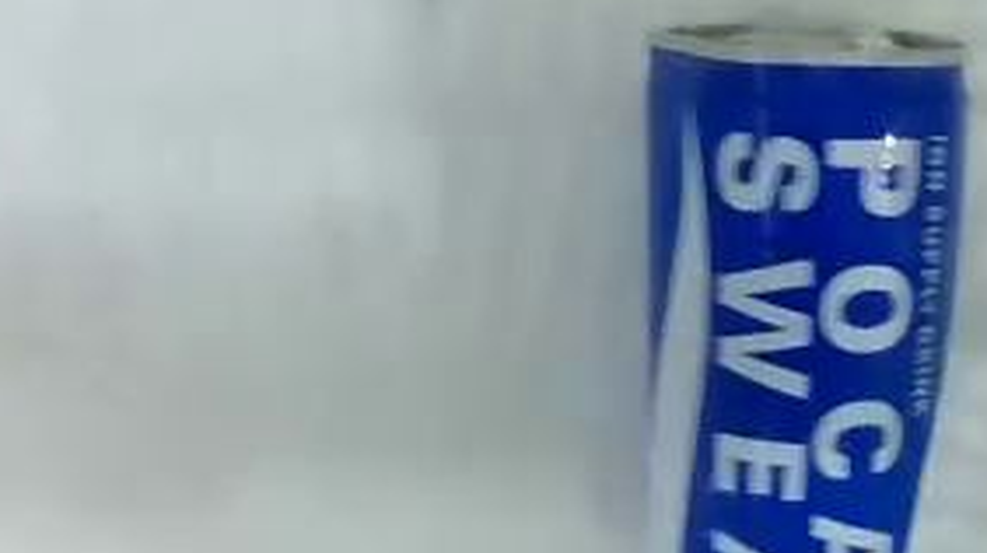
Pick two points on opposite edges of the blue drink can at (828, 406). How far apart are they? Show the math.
Real size ≈ 4.7 cm
Edges: (656, 406), (936, 406)
Size in the image = 936 − 656 = 280 px
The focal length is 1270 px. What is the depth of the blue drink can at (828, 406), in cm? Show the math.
Depth = focal length × real size ÷ size in the image = 1270 × 4.7 ÷ 280 = 21.3 cm
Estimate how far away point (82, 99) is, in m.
0.228
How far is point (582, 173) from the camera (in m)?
0.231
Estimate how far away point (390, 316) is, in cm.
24.3
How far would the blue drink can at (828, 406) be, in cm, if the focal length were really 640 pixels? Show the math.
Depth = focal length × real size ÷ size in the image = 640 × 4.7 ÷ 280 = 10.7 cm
